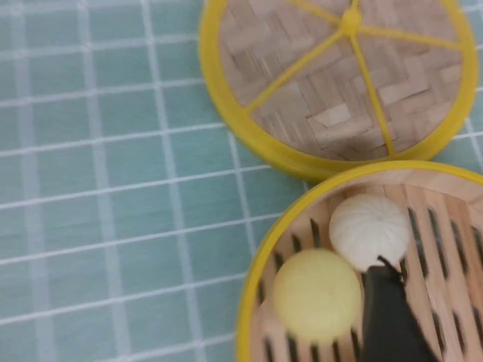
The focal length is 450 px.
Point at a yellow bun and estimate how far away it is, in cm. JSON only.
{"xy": [316, 287], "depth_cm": 26.4}
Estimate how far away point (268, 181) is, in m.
0.345
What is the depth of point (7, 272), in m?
0.308
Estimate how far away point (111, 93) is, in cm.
35.2
